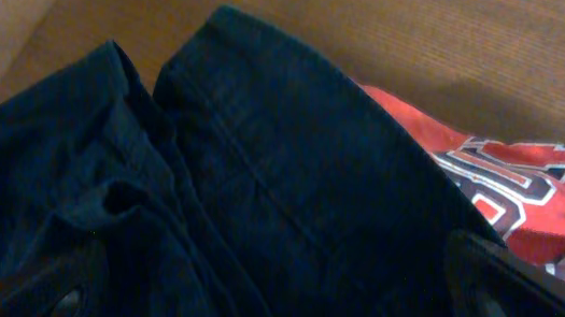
Query: What's the distance between the gripper's fingertips and the fabric at <544, 191> (millimetres)? Just the number.
Result: 107
